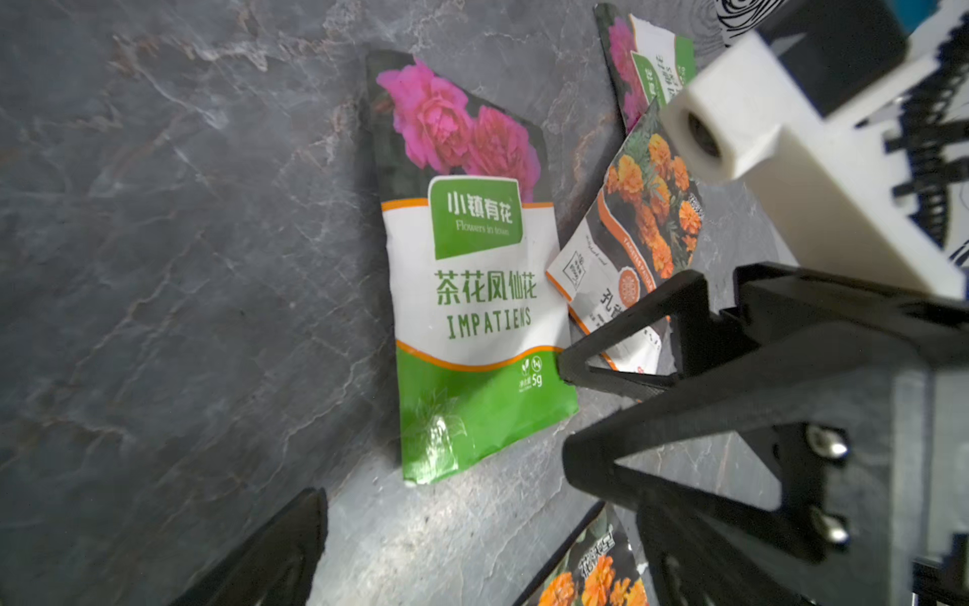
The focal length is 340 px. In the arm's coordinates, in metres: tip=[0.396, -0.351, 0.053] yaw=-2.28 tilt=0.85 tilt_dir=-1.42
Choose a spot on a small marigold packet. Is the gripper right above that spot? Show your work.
Small marigold packet: at (650, 210)
Spot straight below the gripper: (425, 467)
Gap right in the picture ~ 0.170 m
Gap up in the picture ~ 0.131 m
Picture right, in the arm's axes = (cos(yaw), sin(yaw)) = (cos(-2.28), sin(-2.28)) = (-0.651, -0.759)
Picture up, in the arm's axes = (-sin(yaw), cos(yaw)) = (0.759, -0.651)
Move = gap right * picture right + gap up * picture up = 0.170 * (-0.651, -0.759) + 0.131 * (0.759, -0.651) = (-0.011, -0.214) m
New position = tip + move = (0.396, -0.351) + (-0.011, -0.214) = (0.385, -0.565) m
Distance to move = sqrt((-0.011)**2 + (-0.214)**2) = 0.214 m
Lined up (within 0.02 m)? 0.214 >= 0.02, so no
